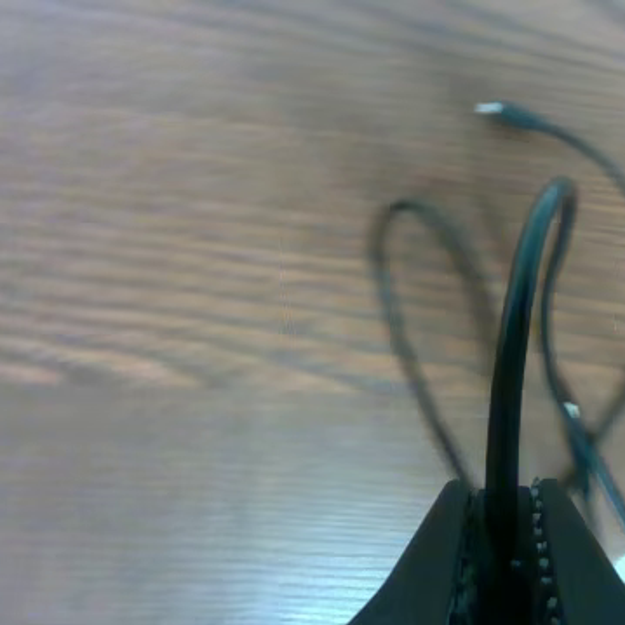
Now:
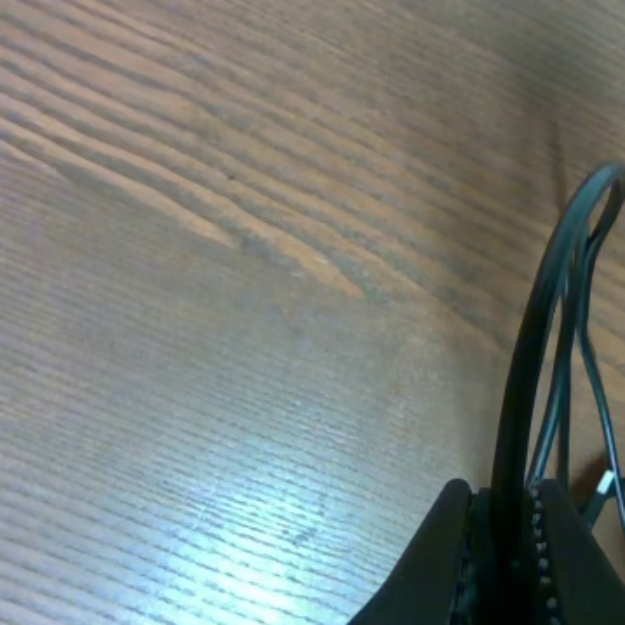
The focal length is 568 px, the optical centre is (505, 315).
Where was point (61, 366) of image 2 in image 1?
out of view
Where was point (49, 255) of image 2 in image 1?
out of view
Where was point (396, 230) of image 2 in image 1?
[215, 316]
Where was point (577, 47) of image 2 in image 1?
[337, 92]
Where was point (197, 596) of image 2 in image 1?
out of view
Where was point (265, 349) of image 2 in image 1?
[122, 469]
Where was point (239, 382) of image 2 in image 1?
[105, 509]
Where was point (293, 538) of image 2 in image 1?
out of view
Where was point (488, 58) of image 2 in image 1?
[255, 131]
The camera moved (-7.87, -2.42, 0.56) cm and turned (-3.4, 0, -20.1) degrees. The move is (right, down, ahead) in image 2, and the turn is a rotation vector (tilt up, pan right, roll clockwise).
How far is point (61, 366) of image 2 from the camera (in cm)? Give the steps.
Same point in image 1: out of view, so can't triangulate
Estimated depth ≈ 23.7 cm
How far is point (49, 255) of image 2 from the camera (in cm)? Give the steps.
Same point in image 1: out of view, so can't triangulate
Estimated depth ≈ 23.9 cm
